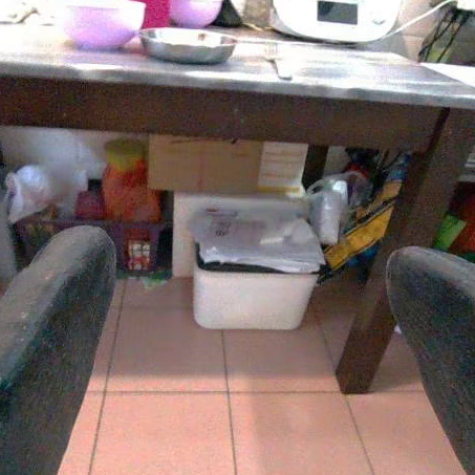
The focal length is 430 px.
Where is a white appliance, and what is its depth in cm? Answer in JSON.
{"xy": [349, 2], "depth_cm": 93.3}
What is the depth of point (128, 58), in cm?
62.6
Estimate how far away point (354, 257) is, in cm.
123.4
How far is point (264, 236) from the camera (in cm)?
109.0
